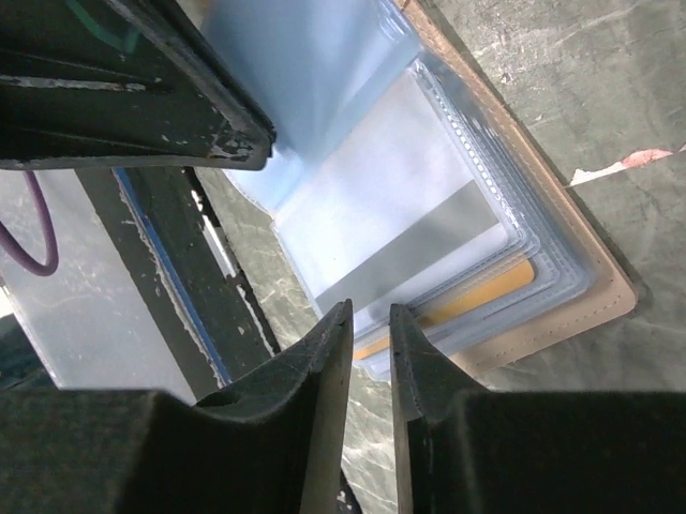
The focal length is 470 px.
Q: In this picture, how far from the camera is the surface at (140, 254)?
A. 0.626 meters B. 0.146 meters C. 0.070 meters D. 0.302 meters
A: D
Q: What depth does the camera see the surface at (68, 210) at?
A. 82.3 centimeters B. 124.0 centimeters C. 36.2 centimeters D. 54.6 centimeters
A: C
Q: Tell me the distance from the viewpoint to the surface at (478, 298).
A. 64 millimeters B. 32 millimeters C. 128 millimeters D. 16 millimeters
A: C
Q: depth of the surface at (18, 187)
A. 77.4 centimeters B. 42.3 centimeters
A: B
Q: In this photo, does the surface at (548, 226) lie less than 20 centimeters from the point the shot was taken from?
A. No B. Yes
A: B
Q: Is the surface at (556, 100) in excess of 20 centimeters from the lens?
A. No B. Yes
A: A
